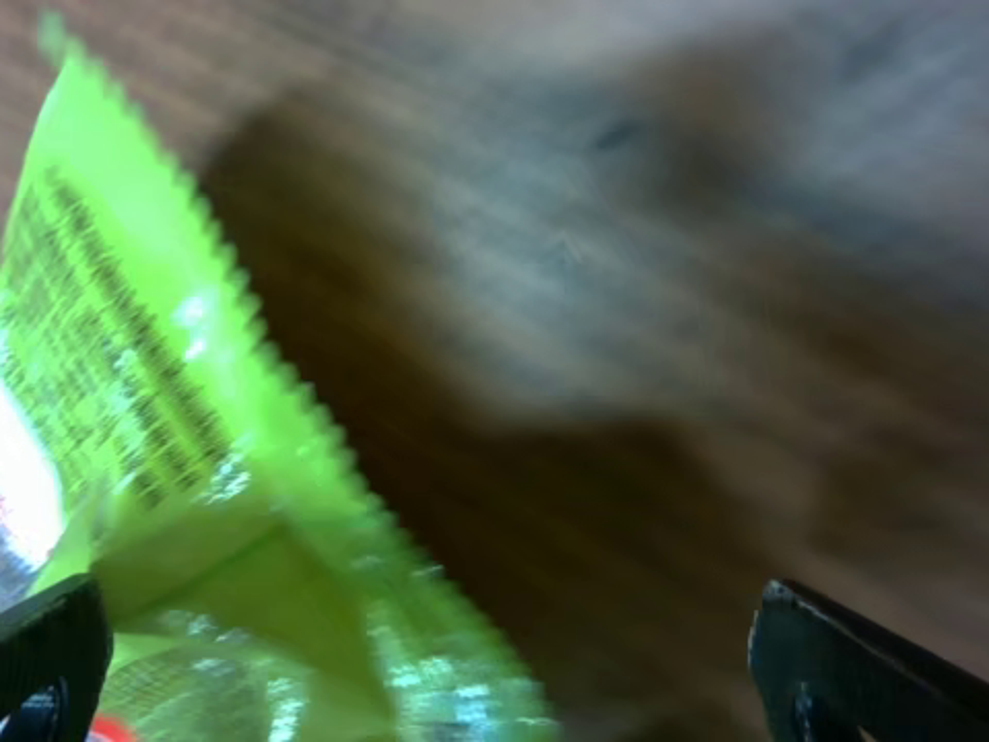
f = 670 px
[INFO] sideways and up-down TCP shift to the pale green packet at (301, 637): Left 18 millimetres, down 7 millimetres
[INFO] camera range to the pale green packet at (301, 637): 99 millimetres
